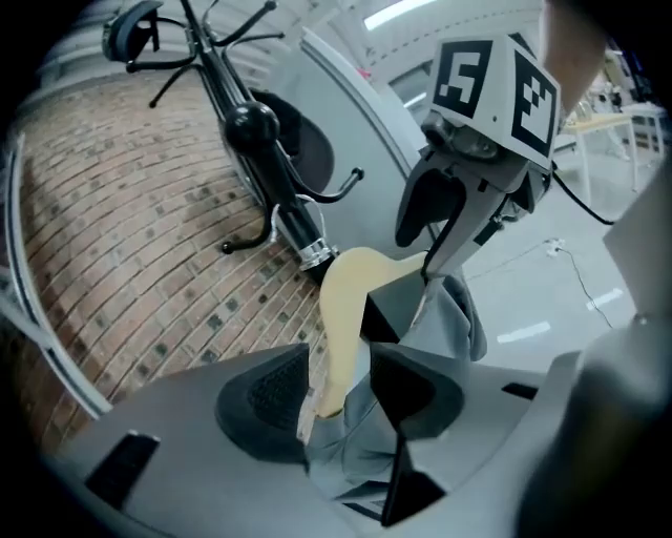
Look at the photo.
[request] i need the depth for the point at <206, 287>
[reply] 416 millimeters
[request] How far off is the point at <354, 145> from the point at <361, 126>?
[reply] 53 millimeters
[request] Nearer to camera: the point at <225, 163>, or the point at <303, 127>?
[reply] the point at <303, 127>
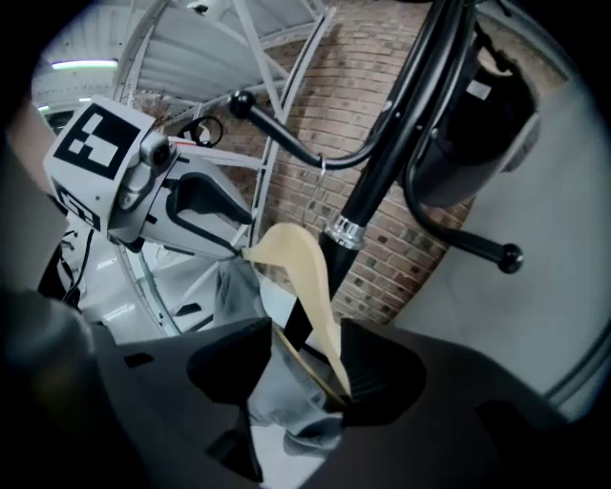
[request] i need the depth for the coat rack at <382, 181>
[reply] 113 millimeters
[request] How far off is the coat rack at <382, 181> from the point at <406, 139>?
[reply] 42 millimeters
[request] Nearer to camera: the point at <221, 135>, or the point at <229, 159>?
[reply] the point at <229, 159>
